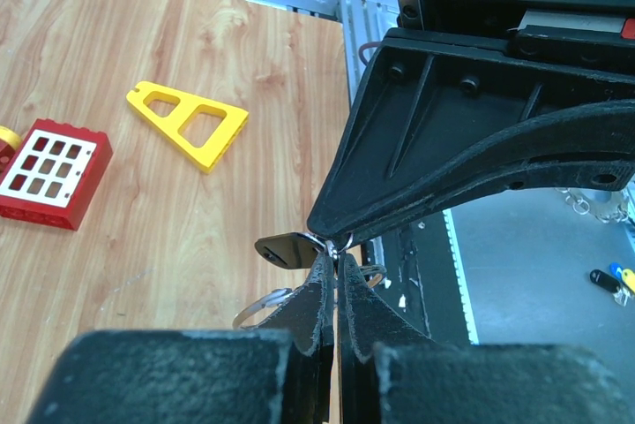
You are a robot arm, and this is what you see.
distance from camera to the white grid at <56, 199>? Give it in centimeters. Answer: 34.1 centimeters
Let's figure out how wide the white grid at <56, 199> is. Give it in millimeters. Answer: 59 millimeters
